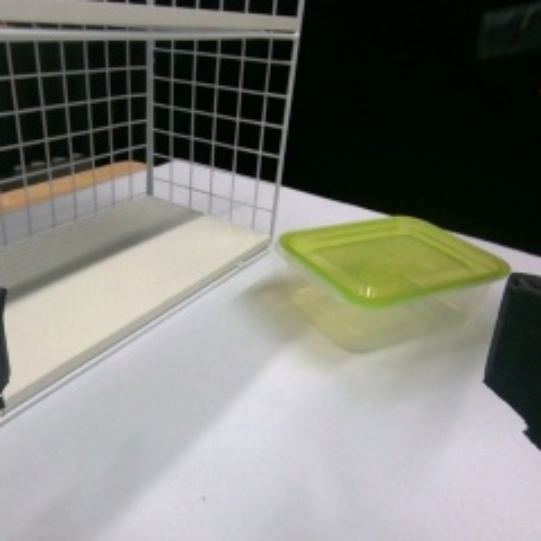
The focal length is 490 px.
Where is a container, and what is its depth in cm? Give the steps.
Pixel: (391, 271)
Endpoints: (290, 297), (509, 264)
Span in pixels = sqrt((509 - 290)**2 + (297 - 264)**2) = 221 px
True span ~ 16.1 cm
Distance = focal length * true span / span in pixels = 490 * 16.1 / 221 = 35.7 cm
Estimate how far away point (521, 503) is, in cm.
23.9
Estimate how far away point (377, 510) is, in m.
0.232
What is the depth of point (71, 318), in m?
0.328
